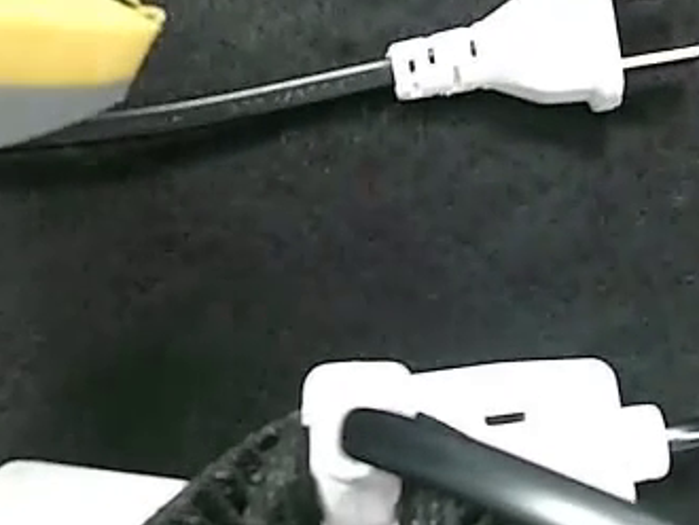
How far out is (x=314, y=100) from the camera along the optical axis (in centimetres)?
17.1

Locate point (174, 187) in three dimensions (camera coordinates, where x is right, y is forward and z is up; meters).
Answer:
(-0.030, 0.171, 0.013)

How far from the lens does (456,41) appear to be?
0.17m

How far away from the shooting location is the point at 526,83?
164 mm

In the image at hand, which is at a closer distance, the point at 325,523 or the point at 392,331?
the point at 325,523

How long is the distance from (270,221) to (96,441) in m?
0.05

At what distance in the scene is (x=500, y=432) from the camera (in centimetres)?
13.6

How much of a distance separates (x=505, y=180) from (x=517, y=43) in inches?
0.92

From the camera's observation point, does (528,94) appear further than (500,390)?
Yes

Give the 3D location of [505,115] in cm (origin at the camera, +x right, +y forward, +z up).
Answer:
(2.8, 17.2, 2.6)

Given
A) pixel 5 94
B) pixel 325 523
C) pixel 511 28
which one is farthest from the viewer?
pixel 511 28

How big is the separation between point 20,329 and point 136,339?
0.02 m

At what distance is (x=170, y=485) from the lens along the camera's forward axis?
5.64 inches

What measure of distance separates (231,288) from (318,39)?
4.7 centimetres

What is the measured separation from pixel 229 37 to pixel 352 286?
49mm

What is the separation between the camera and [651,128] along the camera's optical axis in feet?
0.56

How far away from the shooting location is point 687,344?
0.16 m

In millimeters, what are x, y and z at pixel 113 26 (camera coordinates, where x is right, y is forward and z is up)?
(-26, 112, 26)

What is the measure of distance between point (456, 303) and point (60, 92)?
8.3 centimetres

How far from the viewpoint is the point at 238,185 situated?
17.1cm

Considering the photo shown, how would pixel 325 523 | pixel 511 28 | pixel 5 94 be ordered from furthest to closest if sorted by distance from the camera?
pixel 511 28 > pixel 325 523 > pixel 5 94

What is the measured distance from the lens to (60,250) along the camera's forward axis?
0.17 metres

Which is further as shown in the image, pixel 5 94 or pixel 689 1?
pixel 689 1
